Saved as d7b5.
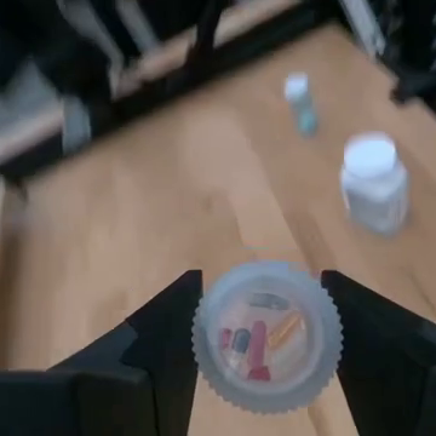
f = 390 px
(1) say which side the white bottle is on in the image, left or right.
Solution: Right
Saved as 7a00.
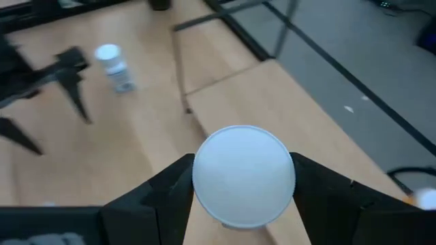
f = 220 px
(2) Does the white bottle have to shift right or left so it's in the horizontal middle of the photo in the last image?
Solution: Right
